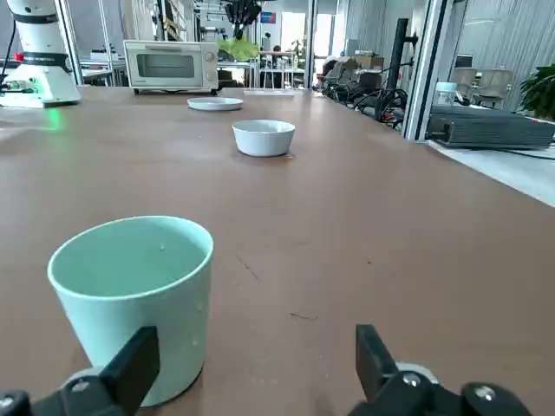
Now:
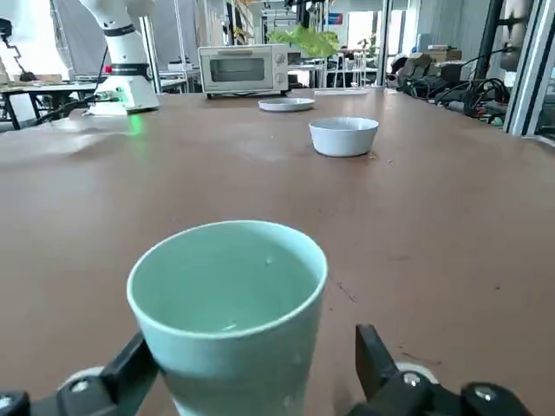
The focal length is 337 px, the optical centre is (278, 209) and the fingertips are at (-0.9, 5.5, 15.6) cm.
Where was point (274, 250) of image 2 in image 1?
[169, 237]
